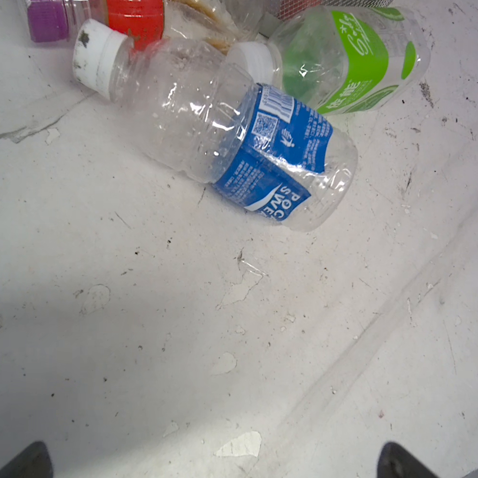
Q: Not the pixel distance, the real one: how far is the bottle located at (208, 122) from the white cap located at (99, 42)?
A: 67 mm
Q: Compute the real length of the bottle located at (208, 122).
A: 160 mm
